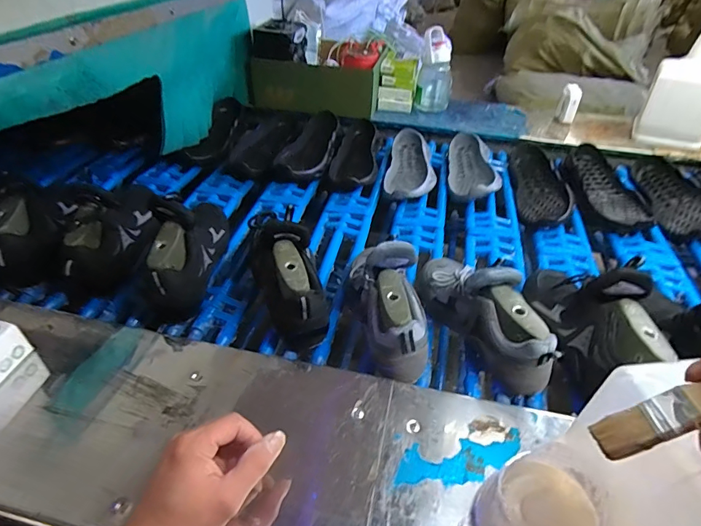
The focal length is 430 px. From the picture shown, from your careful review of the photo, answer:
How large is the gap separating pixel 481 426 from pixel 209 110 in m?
0.888

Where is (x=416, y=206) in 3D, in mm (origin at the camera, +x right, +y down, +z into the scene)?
(136, -117, 878)

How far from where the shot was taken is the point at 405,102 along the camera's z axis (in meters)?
1.151

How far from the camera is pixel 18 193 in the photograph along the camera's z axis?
0.658 metres

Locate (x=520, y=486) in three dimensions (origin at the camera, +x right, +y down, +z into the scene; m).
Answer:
(0.156, 0.204, 0.391)

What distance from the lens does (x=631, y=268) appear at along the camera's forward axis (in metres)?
0.522

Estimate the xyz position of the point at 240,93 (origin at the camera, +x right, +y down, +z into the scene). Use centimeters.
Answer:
(-29.7, -45.9, 115.3)

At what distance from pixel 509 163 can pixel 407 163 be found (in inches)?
9.94

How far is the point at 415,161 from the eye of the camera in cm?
99.5

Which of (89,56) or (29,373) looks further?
(89,56)

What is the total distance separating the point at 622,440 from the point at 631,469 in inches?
3.03

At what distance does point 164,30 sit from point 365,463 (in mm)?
810

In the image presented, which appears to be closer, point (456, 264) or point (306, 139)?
point (456, 264)

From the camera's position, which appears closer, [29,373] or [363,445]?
[363,445]

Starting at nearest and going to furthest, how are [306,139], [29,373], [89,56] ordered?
[29,373], [89,56], [306,139]

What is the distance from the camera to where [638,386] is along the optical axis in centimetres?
33.4

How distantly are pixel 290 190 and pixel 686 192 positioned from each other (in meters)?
0.828

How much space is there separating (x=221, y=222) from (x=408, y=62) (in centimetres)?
71.5

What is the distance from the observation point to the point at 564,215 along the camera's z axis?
2.736ft

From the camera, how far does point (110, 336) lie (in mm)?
554

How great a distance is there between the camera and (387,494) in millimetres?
416

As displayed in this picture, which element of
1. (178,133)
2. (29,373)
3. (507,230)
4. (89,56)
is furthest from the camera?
(178,133)

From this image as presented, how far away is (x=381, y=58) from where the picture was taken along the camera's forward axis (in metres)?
1.142
